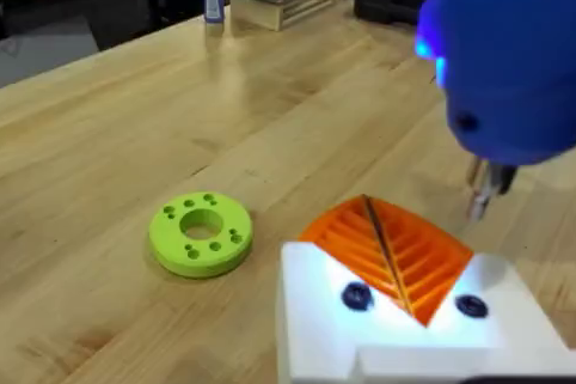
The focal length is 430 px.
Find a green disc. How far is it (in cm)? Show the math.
Location: (201, 229)
Edges: (149, 235), (251, 235)
Size in pixels = 251 - 149 = 102 px
Physical size: about 8.6 cm
Distance from the camera = focal length * physical size / size in pixels = 430 * 8.6 / 102 = 36.3 cm
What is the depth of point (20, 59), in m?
1.410
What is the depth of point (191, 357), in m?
0.309
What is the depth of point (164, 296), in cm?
34.6
